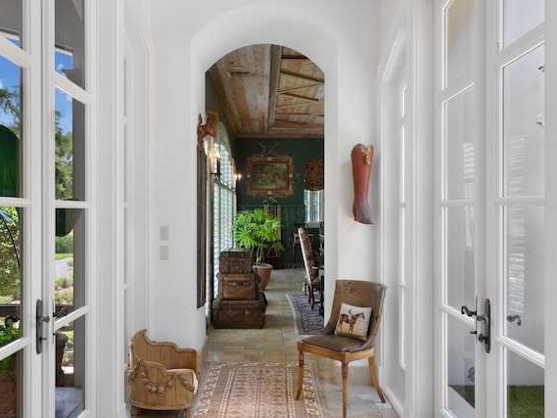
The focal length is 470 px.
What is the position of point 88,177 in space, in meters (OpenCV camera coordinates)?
(-0.92, -0.15, 2.27)

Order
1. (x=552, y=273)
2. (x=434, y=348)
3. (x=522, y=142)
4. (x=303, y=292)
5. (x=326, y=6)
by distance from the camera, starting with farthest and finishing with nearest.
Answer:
1. (x=303, y=292)
2. (x=326, y=6)
3. (x=434, y=348)
4. (x=522, y=142)
5. (x=552, y=273)

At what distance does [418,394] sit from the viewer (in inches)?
103

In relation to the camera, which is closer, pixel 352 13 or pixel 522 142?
pixel 522 142

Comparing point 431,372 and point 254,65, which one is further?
point 254,65

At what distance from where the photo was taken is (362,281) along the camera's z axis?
3.61 metres

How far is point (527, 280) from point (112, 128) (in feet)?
6.44

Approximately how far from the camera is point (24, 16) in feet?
5.53

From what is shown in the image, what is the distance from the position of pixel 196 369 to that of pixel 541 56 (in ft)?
9.20

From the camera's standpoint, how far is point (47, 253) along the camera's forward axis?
5.97 feet

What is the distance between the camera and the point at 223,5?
3797 mm

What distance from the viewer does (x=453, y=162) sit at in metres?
2.41

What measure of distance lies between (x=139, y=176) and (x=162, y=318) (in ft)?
3.70

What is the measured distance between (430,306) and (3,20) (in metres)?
2.36

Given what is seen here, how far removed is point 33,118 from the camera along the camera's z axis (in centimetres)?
170

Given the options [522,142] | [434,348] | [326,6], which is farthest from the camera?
[326,6]

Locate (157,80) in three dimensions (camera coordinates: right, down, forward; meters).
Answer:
(-0.96, -1.02, 3.74)

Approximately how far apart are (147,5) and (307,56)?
1.58m

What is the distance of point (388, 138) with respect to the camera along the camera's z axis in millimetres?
3656

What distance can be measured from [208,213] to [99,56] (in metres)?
3.03

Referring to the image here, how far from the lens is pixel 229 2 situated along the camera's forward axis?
12.5 feet

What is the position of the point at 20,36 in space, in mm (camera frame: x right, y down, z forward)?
(-901, -601, 1634)
